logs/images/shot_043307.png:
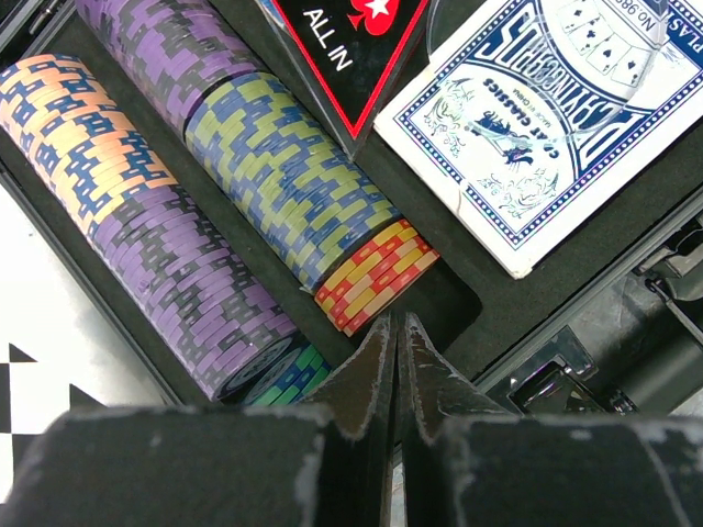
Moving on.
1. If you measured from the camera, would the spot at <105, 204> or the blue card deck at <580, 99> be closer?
the blue card deck at <580, 99>
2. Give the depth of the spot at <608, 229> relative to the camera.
131 mm
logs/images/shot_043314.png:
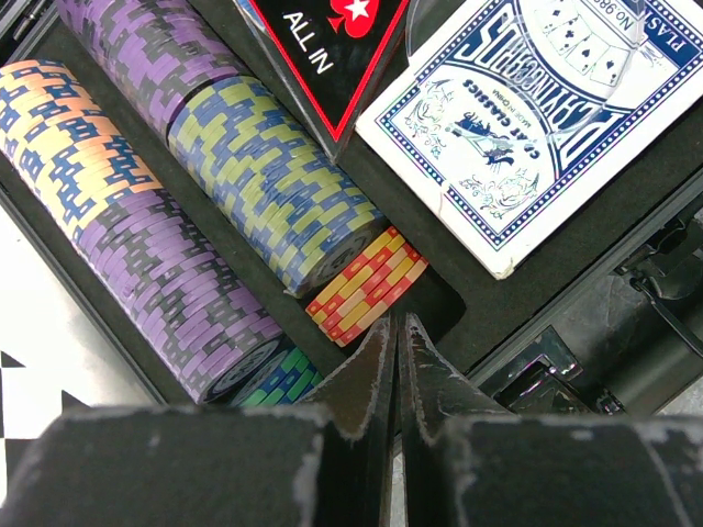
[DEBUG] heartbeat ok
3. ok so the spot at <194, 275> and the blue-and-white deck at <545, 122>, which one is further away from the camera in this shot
the spot at <194, 275>
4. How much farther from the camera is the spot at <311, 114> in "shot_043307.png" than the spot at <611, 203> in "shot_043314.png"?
29 mm
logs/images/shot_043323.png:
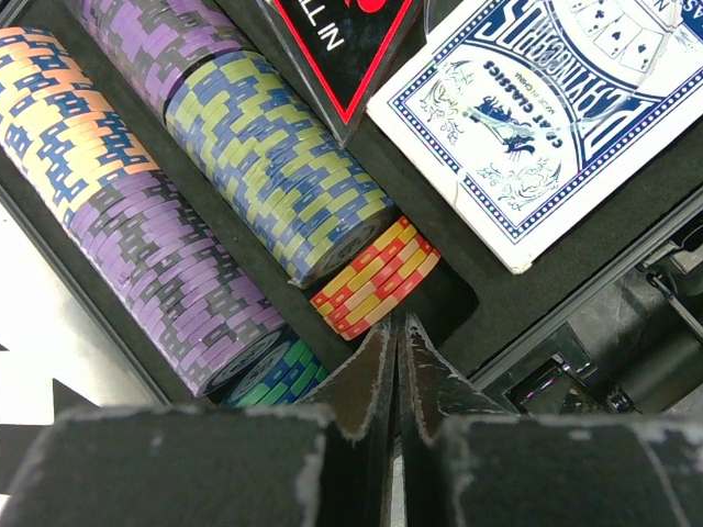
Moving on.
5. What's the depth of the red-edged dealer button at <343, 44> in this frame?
135 mm
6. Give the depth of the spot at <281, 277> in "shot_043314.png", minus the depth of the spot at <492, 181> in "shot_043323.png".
23 mm
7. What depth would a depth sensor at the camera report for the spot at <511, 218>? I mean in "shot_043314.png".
132 mm
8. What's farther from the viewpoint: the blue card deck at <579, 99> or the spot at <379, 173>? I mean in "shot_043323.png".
the spot at <379, 173>
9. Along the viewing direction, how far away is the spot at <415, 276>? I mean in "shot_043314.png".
143 mm
